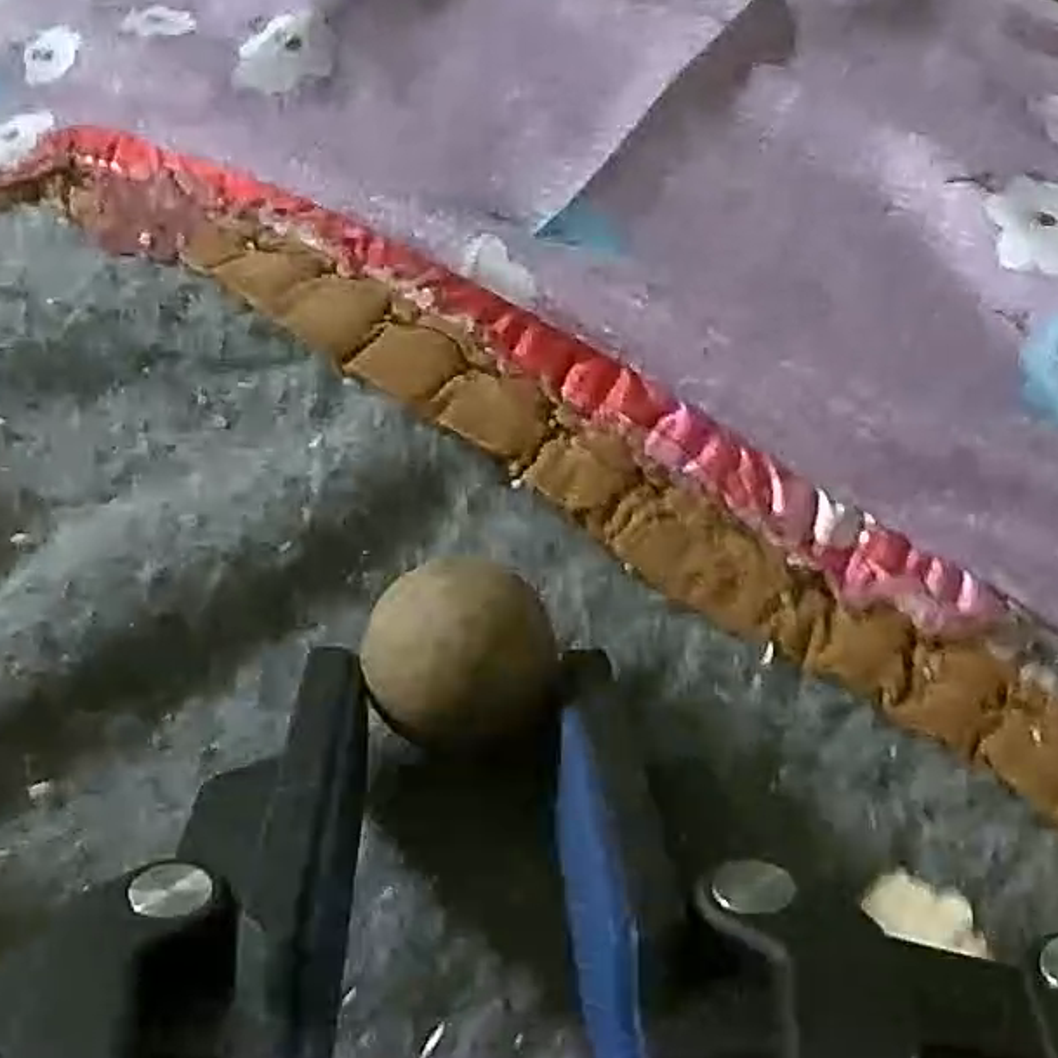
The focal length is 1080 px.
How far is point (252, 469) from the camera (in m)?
0.149
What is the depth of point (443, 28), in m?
0.230
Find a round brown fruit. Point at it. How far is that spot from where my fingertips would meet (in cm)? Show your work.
Where the fingertips would meet: pixel (445, 711), depth ≈ 12.9 cm
Round brown fruit: pixel (459, 652), depth ≈ 11.2 cm
Ahead = object depth - fingertip depth = 11.2 - 12.9 = -1.7 cm
Right of the fingertips ≈ 0.1 cm
Down from the fingertips ≈ -1.1 cm
Distance = sqrt(ahead^2 + right^2 + down^2) = sqrt((-1.7)^2 + 0.1^2 + (-1.1)^2) = 2.0 cm
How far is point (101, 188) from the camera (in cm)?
19.2
